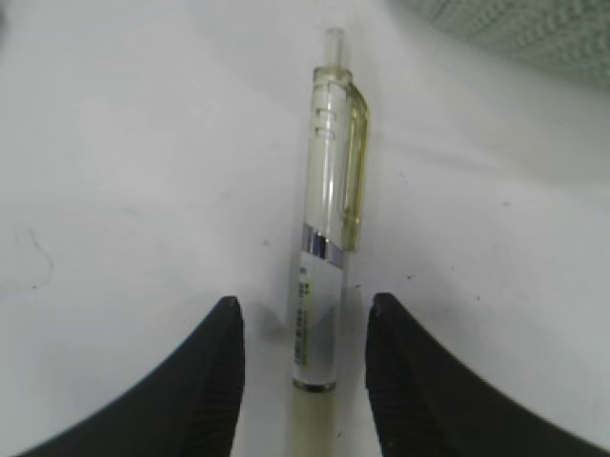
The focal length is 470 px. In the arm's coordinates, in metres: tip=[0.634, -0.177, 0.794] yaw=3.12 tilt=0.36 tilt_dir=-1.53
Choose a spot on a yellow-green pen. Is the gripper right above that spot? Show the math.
Yellow-green pen: pixel (324, 248)
Where the gripper would land: (302, 306)
Offset right in the picture ≈ 0.006 m
Offset up in the picture ≈ 0.016 m
Picture right, in the arm's axes = (cos(yaw), sin(yaw)) = (cos(3.12), sin(3.12)) = (-1.000, 0.022)
Picture up, in the arm's axes = (-sin(yaw), cos(yaw)) = (-0.022, -1.000)
Move = offset right · picture right + offset up · picture up = 0.006 · (-1.000, 0.022) + 0.016 · (-0.022, -1.000) = (-0.006, -0.016) m
Goal = tip + move = (0.634, -0.177) + (-0.006, -0.016) = (0.628, -0.193) m
Distance to move = √((-0.006)² + (-0.016)²) = 0.017 m
Lined up (within 0.02 m)? 0.017 < 0.02, so yes
